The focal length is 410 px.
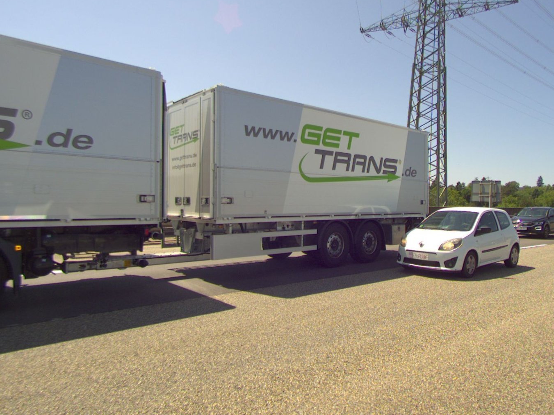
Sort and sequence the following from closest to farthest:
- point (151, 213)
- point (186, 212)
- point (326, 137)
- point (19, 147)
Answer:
point (19, 147) → point (151, 213) → point (186, 212) → point (326, 137)

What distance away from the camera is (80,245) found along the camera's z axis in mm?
6464

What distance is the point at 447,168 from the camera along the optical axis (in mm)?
71915

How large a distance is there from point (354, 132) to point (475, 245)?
377cm

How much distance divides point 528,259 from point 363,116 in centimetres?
608

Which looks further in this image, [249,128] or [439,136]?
[439,136]

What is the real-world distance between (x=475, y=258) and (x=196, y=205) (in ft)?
19.4

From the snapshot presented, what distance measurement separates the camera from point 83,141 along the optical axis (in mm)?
6217

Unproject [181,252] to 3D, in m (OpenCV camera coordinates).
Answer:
(-1.95, 0.89, 8.44)

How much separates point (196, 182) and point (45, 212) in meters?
2.82

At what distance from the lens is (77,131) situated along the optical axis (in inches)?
244

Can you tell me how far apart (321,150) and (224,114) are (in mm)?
2601

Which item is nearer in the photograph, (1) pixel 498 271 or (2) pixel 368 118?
(1) pixel 498 271

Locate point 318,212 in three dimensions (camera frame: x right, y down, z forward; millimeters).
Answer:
(961, 110, 9230)

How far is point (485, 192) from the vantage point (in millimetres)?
34362

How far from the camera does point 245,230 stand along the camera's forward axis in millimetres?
9174

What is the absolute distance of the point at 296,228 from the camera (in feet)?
33.2

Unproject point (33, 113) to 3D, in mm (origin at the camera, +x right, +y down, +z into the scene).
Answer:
(-3412, -1278, 5881)

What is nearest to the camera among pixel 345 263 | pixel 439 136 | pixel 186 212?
pixel 186 212

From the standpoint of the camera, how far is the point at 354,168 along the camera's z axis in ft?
32.7

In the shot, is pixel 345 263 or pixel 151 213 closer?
pixel 151 213

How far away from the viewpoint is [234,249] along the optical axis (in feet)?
30.0

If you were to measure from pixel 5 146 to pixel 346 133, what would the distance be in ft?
22.5
